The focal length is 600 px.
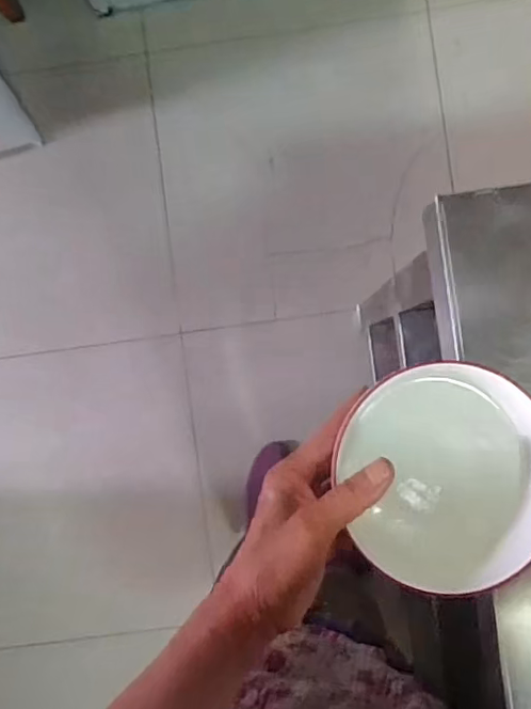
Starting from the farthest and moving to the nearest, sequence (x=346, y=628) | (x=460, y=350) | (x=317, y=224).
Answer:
(x=317, y=224), (x=346, y=628), (x=460, y=350)

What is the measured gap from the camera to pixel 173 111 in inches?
51.65

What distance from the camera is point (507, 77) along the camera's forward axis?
4.196 feet

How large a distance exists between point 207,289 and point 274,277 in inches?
5.95

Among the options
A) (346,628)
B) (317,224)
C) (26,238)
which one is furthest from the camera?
(26,238)

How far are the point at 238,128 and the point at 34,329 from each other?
0.657m

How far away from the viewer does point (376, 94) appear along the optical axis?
1282 mm

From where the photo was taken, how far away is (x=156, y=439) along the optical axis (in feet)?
5.042

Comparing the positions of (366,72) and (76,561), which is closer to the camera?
(366,72)

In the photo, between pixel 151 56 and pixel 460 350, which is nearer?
pixel 460 350

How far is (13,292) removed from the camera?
4.681 ft

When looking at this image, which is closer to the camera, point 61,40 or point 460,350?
point 460,350

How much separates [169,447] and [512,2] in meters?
1.310

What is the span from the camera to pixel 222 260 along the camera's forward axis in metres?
1.298

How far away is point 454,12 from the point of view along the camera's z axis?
127.8cm

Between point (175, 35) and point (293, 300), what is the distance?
623 millimetres

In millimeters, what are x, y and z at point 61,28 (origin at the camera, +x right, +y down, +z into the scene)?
(-505, -806, 1464)

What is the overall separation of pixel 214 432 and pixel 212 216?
474 mm

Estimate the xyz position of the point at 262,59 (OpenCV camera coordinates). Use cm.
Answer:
(-0.6, -63.6, 127.3)

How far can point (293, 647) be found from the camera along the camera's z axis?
64.3 cm

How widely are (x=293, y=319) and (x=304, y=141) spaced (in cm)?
39.2

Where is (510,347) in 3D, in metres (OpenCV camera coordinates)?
(0.184, -0.005, 0.447)

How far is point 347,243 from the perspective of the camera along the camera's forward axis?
1.251 metres
